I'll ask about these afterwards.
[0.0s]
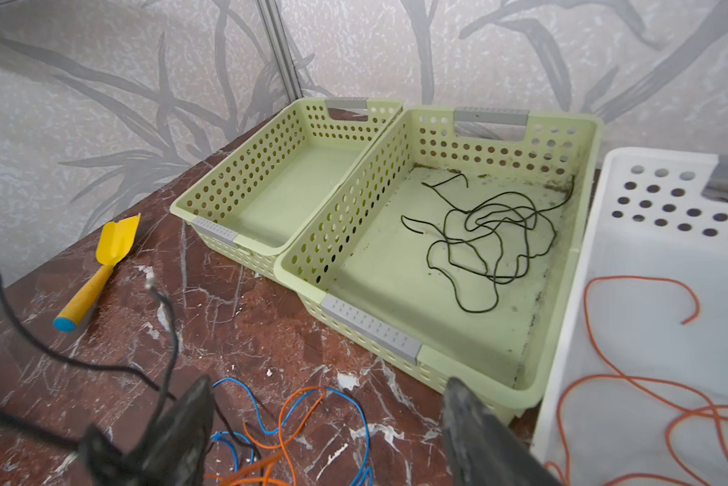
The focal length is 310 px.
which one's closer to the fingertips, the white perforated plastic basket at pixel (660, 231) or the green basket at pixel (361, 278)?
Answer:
green basket
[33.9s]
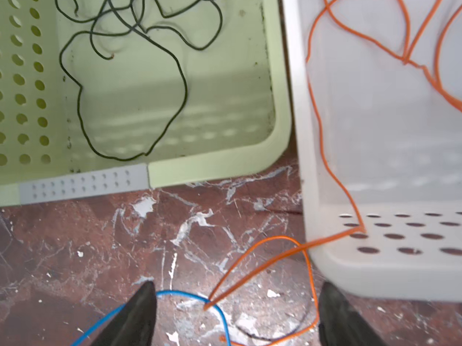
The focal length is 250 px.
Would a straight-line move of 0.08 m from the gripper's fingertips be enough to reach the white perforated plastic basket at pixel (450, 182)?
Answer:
No
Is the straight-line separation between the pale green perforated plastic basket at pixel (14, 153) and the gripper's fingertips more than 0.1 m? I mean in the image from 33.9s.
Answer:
Yes
